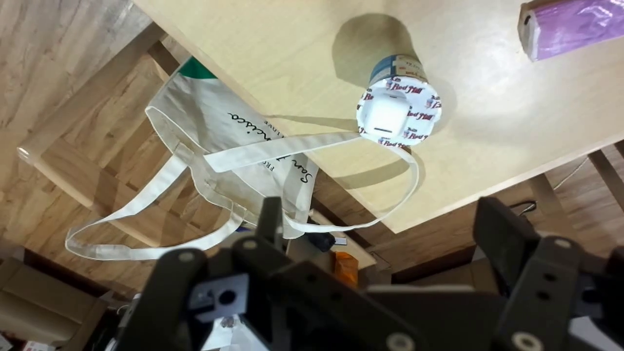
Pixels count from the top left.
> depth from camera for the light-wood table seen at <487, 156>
54.4 centimeters
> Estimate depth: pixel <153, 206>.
65.8 centimeters
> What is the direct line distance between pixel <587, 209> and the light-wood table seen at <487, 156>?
149.1 centimeters
